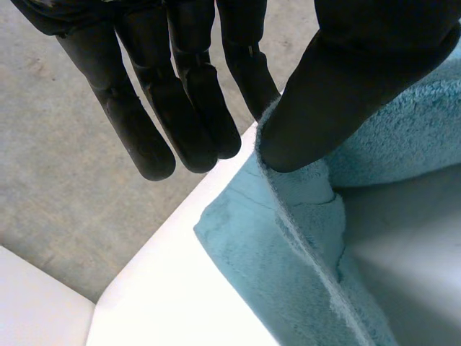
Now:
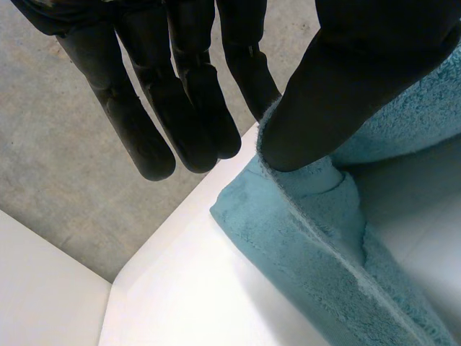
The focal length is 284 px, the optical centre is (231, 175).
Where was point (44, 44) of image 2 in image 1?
[25, 63]
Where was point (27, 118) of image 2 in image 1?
[8, 136]
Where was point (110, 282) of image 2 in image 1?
[94, 303]
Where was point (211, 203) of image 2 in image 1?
[194, 221]
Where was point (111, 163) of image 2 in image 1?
[95, 181]
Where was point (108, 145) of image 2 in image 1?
[92, 163]
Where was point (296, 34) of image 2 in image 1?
[278, 50]
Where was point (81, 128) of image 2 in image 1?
[63, 146]
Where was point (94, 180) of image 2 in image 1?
[77, 199]
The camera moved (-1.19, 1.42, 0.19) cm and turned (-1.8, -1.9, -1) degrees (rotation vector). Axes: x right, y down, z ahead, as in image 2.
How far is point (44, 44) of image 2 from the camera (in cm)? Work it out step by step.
Match in image 1: (25, 63)
Lens distortion: small
Without the rotation = (25, 63) rotated by (1.8, 1.9, 1) degrees = (39, 52)
Parallax in y = 52 − 44 = 8 px, too small to triangulate
Estimated depth ≈ 56.4 cm
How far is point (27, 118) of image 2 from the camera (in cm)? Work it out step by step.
Match in image 1: (8, 136)
Lens distortion: small
Without the rotation = (8, 136) rotated by (1.8, 1.9, 1) degrees = (23, 124)
Parallax in y = 124 − 118 = 6 px, too small to triangulate
Estimated depth ≈ 57.6 cm
